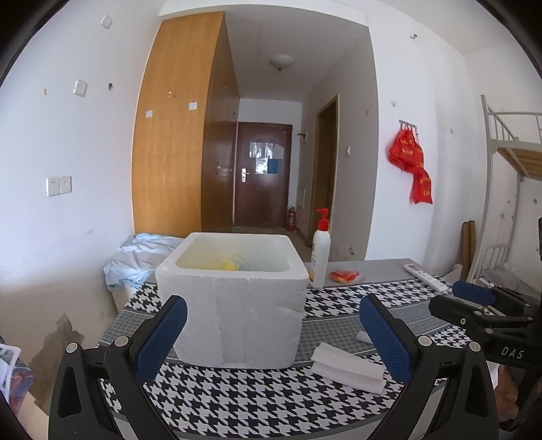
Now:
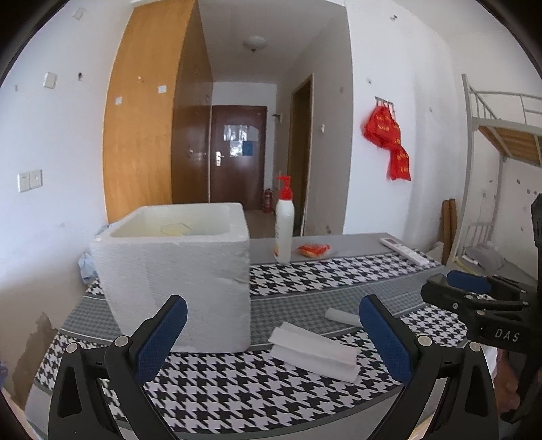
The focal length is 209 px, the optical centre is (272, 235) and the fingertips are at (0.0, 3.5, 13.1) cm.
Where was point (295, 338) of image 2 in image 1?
[331, 356]
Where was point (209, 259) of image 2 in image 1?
[275, 293]
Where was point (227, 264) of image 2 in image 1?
[290, 297]
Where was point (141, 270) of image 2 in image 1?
[211, 300]
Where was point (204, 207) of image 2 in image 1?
[256, 240]
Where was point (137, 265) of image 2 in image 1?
[207, 295]
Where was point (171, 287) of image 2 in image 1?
[237, 315]
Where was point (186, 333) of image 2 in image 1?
[240, 352]
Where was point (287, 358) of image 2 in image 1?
[325, 373]
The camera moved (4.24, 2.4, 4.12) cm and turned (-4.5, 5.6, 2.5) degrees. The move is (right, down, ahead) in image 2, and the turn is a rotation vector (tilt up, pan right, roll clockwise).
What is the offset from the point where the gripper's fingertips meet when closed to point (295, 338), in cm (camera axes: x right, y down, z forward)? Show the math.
Same point in image 1: (331, 356)
Lens distortion: too large to triangulate
Depth: about 25.2 cm
Right of the camera: about 3.0 cm
Down from the camera: about 13.6 cm
Offset = (right, down, depth) - fingertips = (3.0, 13.6, 25.2) - (0.0, 3.5, 13.1) = (3.0, 10.1, 12.1) cm
Would the fingertips close on that exact spot? no
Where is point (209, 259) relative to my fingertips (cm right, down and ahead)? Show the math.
Same point in image 1: (275, 293)
Lens distortion: small
Corrected for the turn = (275, 293) rotated by (4.5, -5.6, -2.5) degrees = (257, 276)
Shift in x = 257 - 209 = 48 px
Pixels from centre = 257 - 272 = -15 px
Depth = (focal length * move right - pixels from centre * move ahead) / shift = (209 * 4.24 - (-15) * 4.12) / 48 = (886.16 - (-61.8)) / 48 = 947.96 / 48 = 19.7 cm
Right of the camera: about -6.2 cm
Down from the camera: about 2.4 cm
Offset = (right, down, depth) - fingertips = (-6.2, 2.4, 19.7) - (0.0, 3.5, 13.1) = (-6.2, -1.1, 6.6) cm
Would the fingertips close on that exact spot? no
